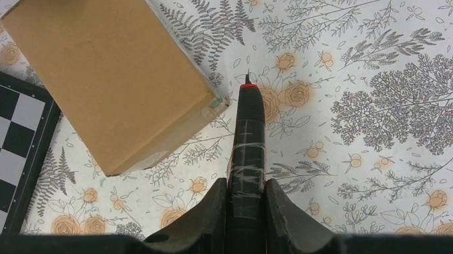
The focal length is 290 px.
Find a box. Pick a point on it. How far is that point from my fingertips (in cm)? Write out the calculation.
Where the fingertips would meet: at (246, 185), depth ≈ 14.9 cm
Box: at (135, 96), depth ≈ 24.3 cm
Ahead = object depth − fingertip depth = 24.3 − 14.9 = 9.4 cm
Right of the fingertips ≈ -9.5 cm
Down from the fingertips ≈ -6.4 cm
Total distance = √(ahead² + right² + down²) = √(9.4² + (-9.5)² + (-6.4)²) = 14.8 cm
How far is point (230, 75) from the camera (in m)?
0.332
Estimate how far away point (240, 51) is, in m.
0.330
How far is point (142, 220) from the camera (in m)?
0.346
